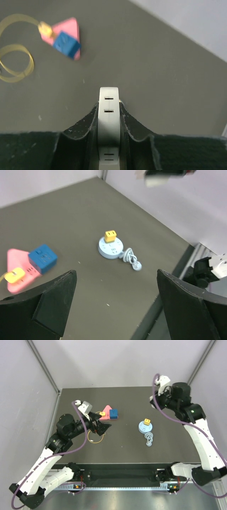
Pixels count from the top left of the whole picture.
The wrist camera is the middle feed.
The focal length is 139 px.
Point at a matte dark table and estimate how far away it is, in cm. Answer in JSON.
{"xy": [89, 219], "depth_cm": 65.5}
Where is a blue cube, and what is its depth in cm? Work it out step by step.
Location: (43, 259)
Endpoints: (34, 249), (52, 267)
Apparent span = √((52 − 34)² + (267 − 249)²) = 25 px
True span ≈ 7.5 cm
Distance from the camera = focal length × true span / apparent span = 139 × 7.5 / 25 = 41.7 cm
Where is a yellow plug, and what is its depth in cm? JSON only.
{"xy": [14, 275], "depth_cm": 36.1}
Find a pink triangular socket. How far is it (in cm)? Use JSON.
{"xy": [16, 257], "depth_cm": 41.9}
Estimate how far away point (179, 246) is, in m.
0.72
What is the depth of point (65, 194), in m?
0.71
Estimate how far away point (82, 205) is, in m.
0.70
